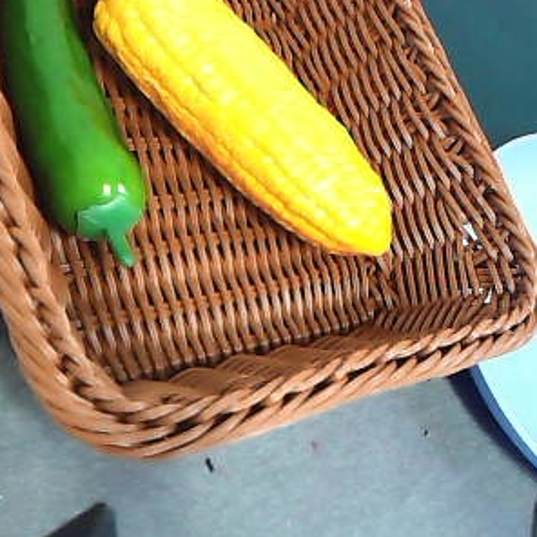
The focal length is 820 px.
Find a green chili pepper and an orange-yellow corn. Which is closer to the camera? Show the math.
Green chili pepper: pixel (93, 191), depth ≈ 26.7 cm
Orange-yellow corn: pixel (198, 60), depth ≈ 29.7 cm
Comparison: 26.7 < 29.7
Answer: green chili pepper
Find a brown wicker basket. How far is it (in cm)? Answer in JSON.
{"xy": [238, 331], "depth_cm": 31.7}
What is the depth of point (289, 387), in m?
0.247
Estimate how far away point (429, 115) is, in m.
0.340
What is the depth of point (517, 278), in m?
0.321
